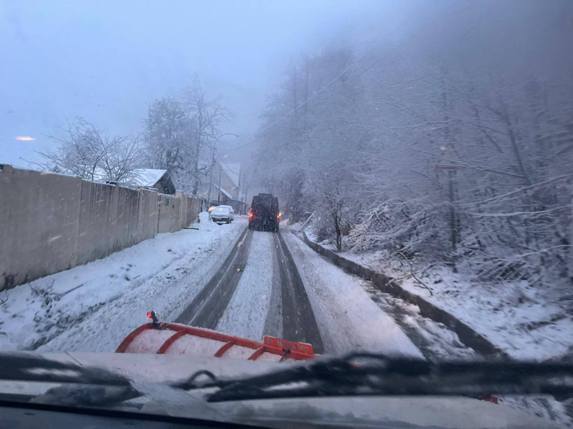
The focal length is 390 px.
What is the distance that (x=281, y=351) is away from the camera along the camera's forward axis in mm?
3129

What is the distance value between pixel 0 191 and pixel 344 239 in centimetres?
1286

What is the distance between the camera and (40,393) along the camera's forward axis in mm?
2221

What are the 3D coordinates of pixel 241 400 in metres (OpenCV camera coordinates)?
(-0.26, 1.06, 2.21)

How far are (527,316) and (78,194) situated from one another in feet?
28.8

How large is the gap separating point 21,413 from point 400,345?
14.1 feet

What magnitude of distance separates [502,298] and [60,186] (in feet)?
27.6

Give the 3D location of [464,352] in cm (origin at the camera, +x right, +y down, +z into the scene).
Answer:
(232, 179, 504)

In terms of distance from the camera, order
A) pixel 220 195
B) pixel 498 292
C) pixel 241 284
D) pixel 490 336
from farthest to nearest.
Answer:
pixel 220 195 → pixel 241 284 → pixel 498 292 → pixel 490 336

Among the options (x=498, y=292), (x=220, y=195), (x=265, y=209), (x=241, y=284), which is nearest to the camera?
(x=498, y=292)

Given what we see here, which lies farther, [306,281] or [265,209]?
[265,209]

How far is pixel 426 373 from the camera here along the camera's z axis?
2623 millimetres

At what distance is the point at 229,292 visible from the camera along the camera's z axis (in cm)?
789

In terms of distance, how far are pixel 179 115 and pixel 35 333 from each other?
35729 mm

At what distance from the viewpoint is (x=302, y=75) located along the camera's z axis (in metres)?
36.1

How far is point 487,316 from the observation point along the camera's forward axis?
590 cm

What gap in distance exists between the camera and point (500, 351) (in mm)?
4539

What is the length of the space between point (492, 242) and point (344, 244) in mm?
8917

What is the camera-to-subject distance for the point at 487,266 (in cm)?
705

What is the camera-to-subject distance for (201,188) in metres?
44.0

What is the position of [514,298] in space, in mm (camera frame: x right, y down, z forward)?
(3622, 1336, 6184)

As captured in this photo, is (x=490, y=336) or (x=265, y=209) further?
(x=265, y=209)

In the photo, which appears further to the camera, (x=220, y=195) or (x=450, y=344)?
(x=220, y=195)
